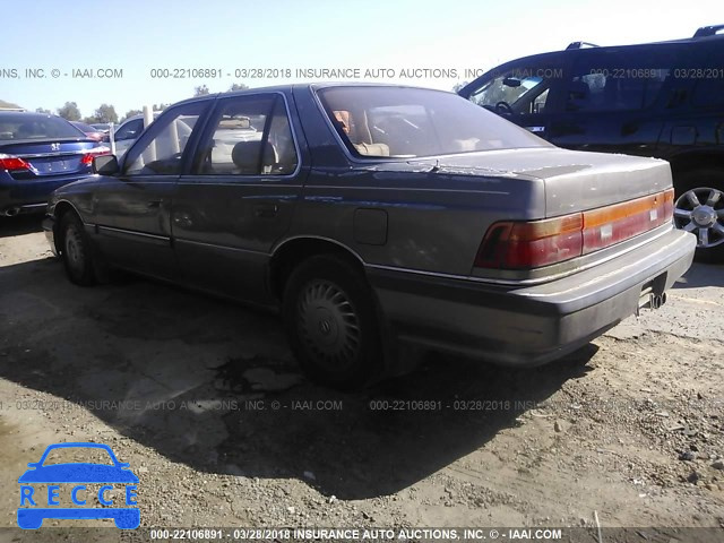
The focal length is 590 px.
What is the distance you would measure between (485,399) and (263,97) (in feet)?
7.04

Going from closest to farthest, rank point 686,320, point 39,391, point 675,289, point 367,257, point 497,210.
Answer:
point 497,210 → point 367,257 → point 39,391 → point 686,320 → point 675,289

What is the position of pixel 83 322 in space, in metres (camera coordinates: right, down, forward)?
(-2.09, 0.39, 4.44)

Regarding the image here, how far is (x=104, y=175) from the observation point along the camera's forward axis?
4668 millimetres

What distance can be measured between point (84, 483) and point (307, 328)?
1.28 metres

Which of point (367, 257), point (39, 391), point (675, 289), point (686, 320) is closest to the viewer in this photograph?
point (367, 257)

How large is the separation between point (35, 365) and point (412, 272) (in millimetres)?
2611

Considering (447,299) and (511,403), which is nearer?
(447,299)

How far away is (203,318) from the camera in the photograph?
4.45m

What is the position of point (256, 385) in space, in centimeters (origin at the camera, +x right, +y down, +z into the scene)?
(-60, 64, 336)

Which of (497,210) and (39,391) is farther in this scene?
(39,391)

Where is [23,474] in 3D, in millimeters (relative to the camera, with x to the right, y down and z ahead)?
(-1503, 901, 2631)

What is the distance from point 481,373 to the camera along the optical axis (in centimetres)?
341

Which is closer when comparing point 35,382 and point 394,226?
point 394,226

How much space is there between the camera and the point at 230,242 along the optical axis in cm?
354

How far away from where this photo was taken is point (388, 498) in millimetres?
2402

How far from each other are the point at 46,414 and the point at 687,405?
3320mm

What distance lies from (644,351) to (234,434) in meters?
2.50

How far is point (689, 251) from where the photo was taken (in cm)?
335

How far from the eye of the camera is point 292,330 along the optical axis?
3.32 m

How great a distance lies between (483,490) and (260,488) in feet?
3.03

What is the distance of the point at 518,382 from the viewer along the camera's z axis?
3295 mm

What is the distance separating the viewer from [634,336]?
3871 millimetres
